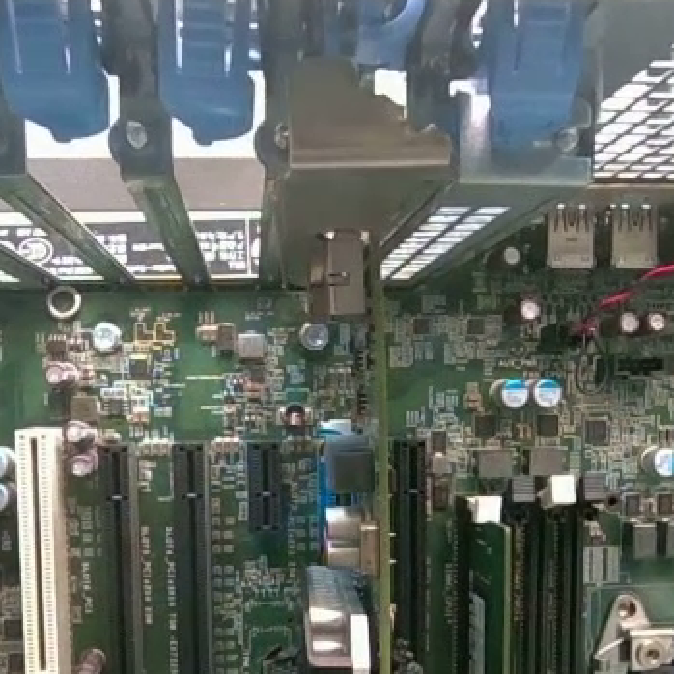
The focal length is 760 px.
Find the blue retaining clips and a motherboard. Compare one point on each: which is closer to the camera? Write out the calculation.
Blue retaining clips: pixel (209, 56), depth ~ 9.2 cm
Motherboard: pixel (209, 364), depth ~ 21.6 cm
Compare the depths: 9.2 < 21.6
Answer: blue retaining clips
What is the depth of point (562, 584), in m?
0.22
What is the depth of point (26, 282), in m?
0.20
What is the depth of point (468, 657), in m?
0.22
